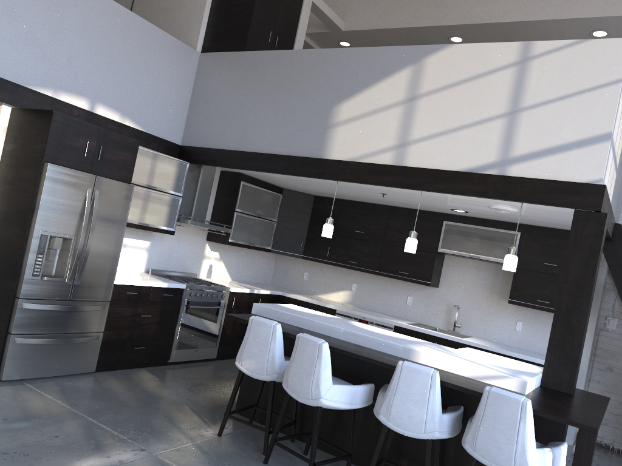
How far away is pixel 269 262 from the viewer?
807 cm

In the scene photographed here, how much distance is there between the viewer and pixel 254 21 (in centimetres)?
600

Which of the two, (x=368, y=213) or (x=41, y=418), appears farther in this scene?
(x=368, y=213)

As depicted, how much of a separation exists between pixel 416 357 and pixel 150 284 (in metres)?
2.78

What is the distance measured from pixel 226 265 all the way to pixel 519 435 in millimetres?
4917

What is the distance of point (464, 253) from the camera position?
20.9ft

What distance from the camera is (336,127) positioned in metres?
5.15

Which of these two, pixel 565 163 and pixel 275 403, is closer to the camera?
pixel 565 163

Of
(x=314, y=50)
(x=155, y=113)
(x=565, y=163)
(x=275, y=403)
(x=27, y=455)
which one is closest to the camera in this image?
(x=27, y=455)

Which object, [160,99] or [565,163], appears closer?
[565,163]

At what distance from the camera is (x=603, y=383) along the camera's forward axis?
6.10 meters

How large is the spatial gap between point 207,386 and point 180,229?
203cm

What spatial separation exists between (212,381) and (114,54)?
3410 millimetres

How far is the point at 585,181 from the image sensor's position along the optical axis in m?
3.97

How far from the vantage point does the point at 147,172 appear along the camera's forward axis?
5458mm

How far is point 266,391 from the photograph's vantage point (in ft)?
14.8

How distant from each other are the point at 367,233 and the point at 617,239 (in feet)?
9.42

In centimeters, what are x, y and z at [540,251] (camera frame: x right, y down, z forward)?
(253, 11, 593)

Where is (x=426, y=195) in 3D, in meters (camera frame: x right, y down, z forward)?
(1.16, -0.46, 5.39)

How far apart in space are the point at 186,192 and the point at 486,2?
13.9 ft

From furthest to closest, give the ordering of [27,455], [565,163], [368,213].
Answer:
[368,213], [565,163], [27,455]

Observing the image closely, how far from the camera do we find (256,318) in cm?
400

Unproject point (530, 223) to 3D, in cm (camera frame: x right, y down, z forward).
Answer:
(242, -20, 593)
